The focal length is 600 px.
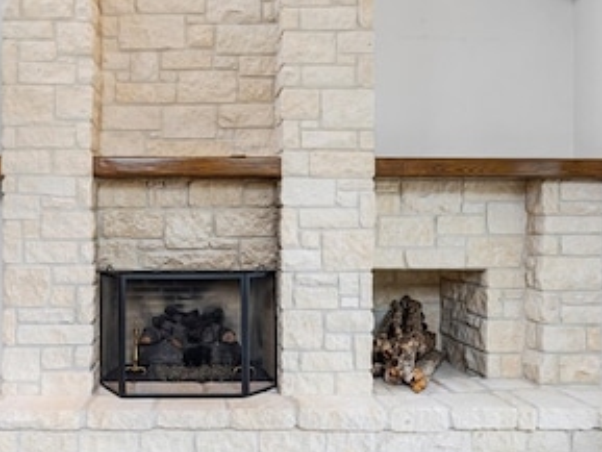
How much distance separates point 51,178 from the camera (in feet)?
9.58

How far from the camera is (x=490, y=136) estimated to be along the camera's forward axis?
388 centimetres

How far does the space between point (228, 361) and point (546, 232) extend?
6.07 feet

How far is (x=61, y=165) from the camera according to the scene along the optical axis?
293 centimetres

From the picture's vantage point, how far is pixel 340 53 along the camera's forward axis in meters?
3.20

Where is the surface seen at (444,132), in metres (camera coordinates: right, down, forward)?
(0.81, -0.56, 3.82)

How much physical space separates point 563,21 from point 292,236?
2159mm

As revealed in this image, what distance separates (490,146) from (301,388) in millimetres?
1851

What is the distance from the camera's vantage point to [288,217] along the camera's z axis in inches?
124

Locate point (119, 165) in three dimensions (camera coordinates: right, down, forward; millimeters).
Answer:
(-938, -311, 2980)

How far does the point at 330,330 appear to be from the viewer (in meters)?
3.20

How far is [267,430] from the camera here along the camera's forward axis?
9.76ft

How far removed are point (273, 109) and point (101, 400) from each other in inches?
72.9

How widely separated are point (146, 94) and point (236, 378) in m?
1.68

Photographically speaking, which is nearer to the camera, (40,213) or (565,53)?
(40,213)

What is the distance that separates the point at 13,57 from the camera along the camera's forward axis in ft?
9.41

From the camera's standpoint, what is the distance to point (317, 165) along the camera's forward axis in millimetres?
3172

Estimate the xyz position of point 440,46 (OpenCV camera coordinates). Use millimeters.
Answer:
(790, -1070, 3792)

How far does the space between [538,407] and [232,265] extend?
166 cm

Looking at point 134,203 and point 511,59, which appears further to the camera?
point 511,59

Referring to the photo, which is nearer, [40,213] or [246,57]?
[40,213]
